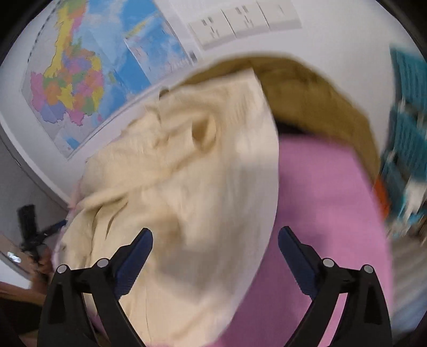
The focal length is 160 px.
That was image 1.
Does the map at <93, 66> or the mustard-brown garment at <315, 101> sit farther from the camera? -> The map
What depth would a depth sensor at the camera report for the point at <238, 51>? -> ~32.4cm
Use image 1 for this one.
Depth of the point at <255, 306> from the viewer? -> ~12.2cm
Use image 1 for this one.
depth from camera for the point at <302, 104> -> ~21.2cm
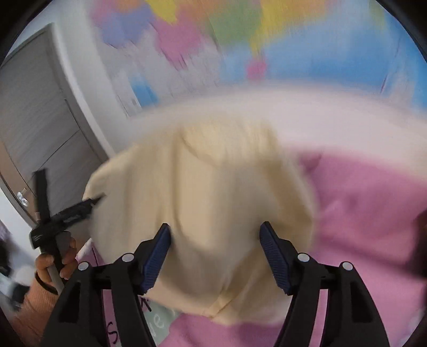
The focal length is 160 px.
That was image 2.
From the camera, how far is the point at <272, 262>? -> ~8.6cm
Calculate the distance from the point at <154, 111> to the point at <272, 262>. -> ~46.4cm
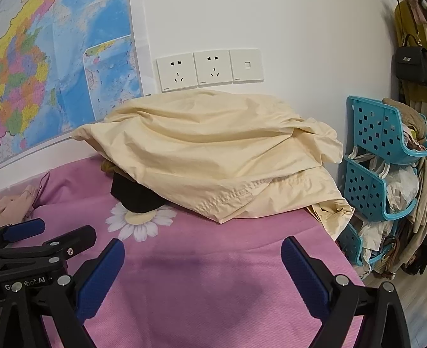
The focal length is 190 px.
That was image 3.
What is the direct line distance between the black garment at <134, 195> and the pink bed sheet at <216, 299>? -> ~16.0cm
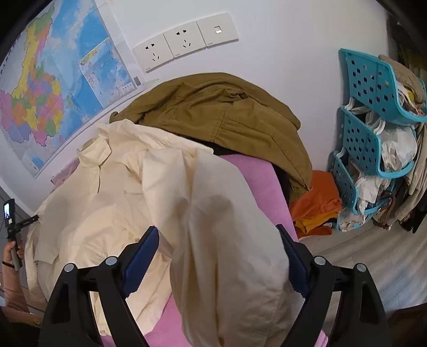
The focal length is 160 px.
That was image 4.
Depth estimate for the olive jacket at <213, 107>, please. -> ~29.4cm
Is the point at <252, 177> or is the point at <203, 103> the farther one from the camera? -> The point at <203, 103>
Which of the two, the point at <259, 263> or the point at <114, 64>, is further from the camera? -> The point at <114, 64>
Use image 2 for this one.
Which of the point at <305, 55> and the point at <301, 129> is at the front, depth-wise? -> The point at <305, 55>
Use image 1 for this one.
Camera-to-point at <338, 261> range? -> ~11.2cm
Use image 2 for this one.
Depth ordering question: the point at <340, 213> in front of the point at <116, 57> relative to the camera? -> Yes
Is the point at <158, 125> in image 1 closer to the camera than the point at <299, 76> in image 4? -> Yes
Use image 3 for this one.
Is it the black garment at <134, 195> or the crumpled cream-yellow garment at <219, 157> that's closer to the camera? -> The crumpled cream-yellow garment
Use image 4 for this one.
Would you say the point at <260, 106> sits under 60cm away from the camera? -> Yes
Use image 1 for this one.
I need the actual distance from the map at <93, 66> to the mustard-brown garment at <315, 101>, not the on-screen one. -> ~63.9cm
